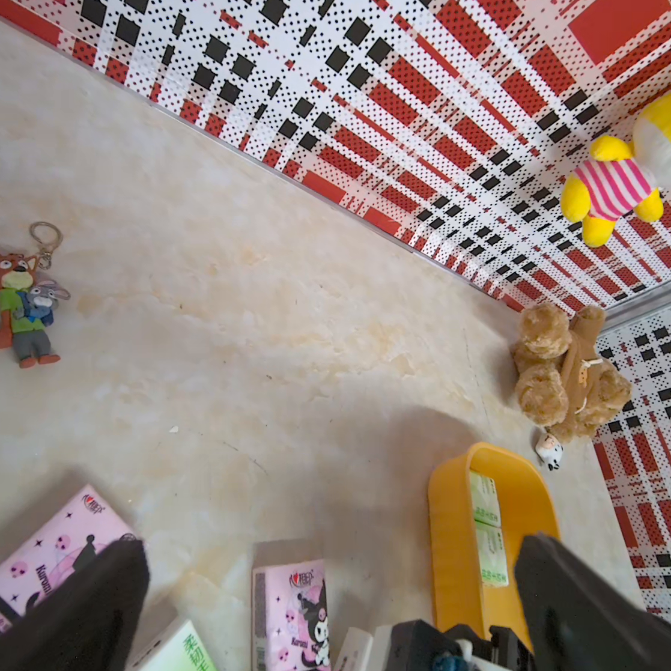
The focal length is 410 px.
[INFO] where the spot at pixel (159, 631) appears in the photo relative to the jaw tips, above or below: below
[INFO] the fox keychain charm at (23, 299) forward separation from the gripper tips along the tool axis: 0.19 meters
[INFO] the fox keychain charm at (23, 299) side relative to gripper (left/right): left
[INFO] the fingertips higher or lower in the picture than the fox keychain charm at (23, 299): lower
